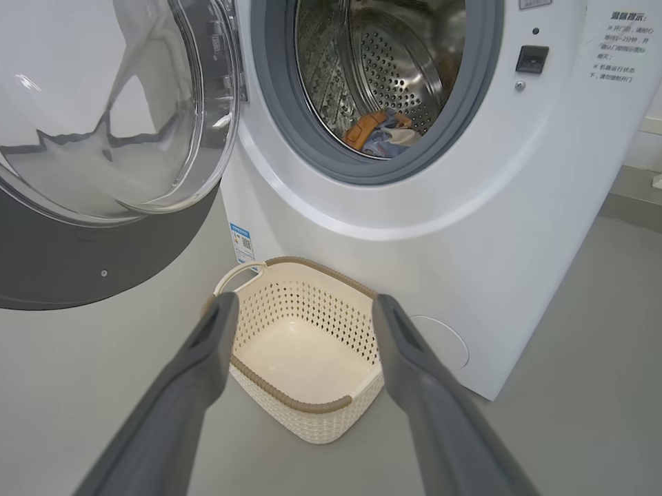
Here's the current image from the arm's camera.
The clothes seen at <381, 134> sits 59.5 cm from the camera.
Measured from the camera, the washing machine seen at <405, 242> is 44.4 cm away.
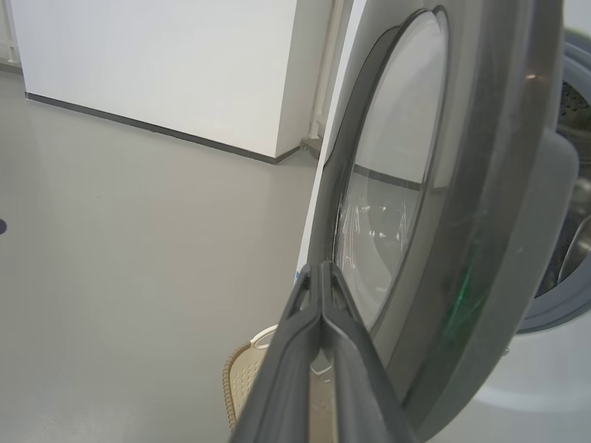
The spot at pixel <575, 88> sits 21.7 cm from the camera.
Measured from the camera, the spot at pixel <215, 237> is 93.3 cm away.
